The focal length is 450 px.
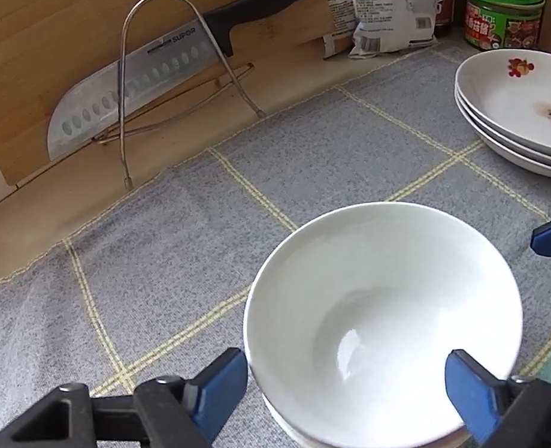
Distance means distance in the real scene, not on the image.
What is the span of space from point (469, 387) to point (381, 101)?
1.167 ft

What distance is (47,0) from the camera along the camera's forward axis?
0.31 m

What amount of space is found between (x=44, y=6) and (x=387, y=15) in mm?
356

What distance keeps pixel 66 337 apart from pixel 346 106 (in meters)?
0.32

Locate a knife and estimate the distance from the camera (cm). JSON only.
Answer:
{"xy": [161, 77], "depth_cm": 36.7}

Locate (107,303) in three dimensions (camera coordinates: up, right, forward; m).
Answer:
(-0.054, -0.121, 0.300)

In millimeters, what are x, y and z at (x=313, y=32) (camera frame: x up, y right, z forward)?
(196, 33, 428)

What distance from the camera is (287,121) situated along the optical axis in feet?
1.36

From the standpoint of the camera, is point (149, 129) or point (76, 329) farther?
point (149, 129)

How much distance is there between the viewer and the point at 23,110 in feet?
1.06

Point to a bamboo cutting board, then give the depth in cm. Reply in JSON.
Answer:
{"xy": [113, 5], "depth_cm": 33.5}

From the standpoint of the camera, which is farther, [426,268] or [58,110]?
[58,110]

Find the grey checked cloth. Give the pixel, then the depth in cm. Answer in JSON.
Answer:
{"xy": [173, 232], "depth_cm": 33.5}

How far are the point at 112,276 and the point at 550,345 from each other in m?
0.30

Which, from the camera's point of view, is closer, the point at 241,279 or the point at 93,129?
the point at 241,279

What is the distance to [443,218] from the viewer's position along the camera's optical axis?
18.0 centimetres

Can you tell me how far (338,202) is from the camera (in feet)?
1.09

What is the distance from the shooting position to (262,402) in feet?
0.77

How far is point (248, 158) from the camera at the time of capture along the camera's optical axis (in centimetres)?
38.6

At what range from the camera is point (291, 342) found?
183 millimetres
